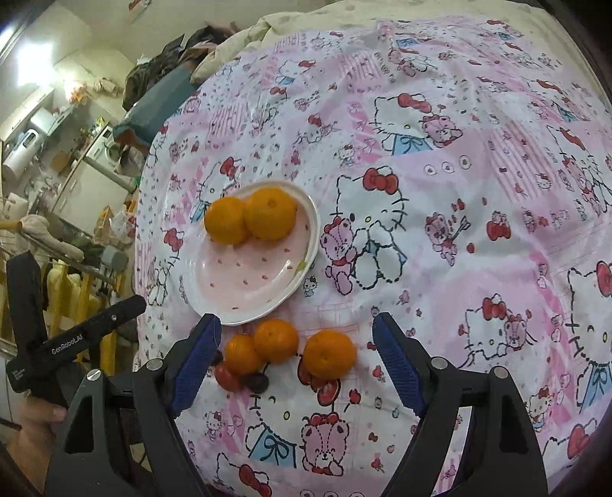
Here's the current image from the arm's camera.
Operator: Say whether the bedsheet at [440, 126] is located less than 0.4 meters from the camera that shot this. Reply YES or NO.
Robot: YES
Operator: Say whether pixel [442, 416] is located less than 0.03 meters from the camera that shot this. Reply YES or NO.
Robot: NO
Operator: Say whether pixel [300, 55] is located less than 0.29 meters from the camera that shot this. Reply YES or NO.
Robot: NO
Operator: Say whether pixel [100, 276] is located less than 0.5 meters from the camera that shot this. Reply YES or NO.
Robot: NO
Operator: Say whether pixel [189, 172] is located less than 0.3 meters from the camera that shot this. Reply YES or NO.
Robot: NO
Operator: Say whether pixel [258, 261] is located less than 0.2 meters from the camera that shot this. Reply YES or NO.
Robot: NO
